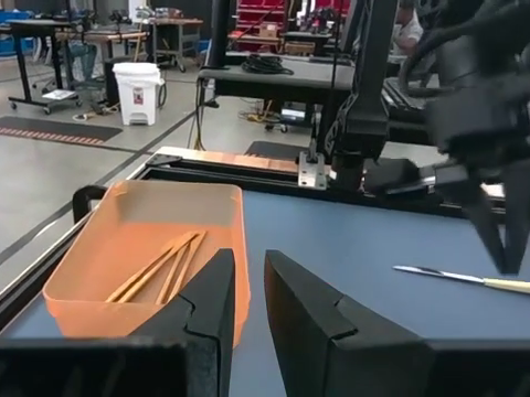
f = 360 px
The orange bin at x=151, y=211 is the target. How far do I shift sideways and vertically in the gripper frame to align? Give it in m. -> Go 0.110m left and 0.140m down.
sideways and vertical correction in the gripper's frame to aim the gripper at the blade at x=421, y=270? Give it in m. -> You'd move 0.253m right and 0.186m down.
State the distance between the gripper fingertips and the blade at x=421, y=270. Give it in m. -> It measures 0.439m.
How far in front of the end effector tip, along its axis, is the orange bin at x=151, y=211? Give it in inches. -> 15.8in forward.
